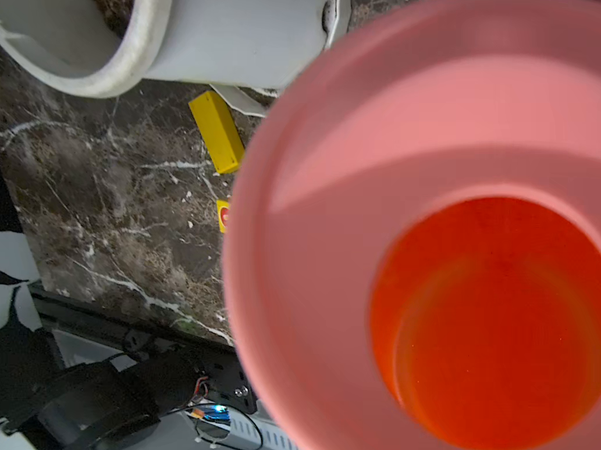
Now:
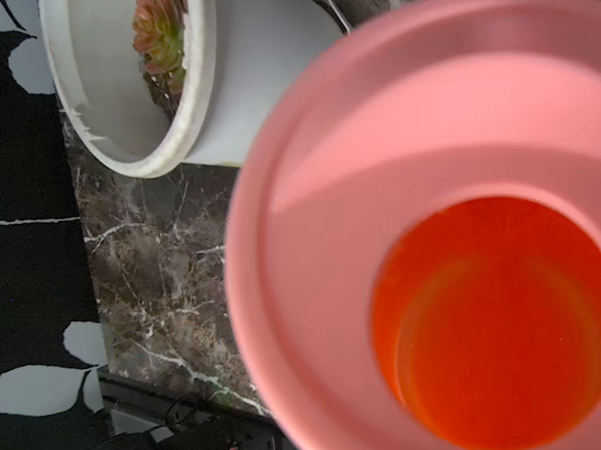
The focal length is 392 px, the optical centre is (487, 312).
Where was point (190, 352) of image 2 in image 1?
[143, 276]
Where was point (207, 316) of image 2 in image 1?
[160, 239]
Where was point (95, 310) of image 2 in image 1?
[16, 219]
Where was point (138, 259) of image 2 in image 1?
[65, 166]
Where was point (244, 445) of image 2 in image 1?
[214, 374]
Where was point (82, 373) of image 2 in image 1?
[10, 289]
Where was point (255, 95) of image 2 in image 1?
[221, 5]
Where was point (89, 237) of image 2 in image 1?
out of view
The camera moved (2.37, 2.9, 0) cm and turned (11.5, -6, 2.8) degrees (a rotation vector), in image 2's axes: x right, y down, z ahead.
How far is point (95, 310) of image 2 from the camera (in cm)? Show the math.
In image 1: (16, 219)
Lens distortion: small
Corrected for the turn = (16, 219) rotated by (-11.5, 6, -2.8) degrees = (111, 324)
Parallax in x = 111 - 95 = 16 px
Pixels from centre = 111 - 487 = -376 px
Depth = (focal length * move right - pixels from centre * move ahead) / parallax = (392 * 2.37 - (-376) * 0) / 16 = (929.04 - 0) / 16 = 929.04 / 16 = 58.1 cm
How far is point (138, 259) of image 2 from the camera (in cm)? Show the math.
In image 1: (65, 166)
Lens distortion: small, but non-square pixels can throw off triangulation
Depth ~ 53.0 cm
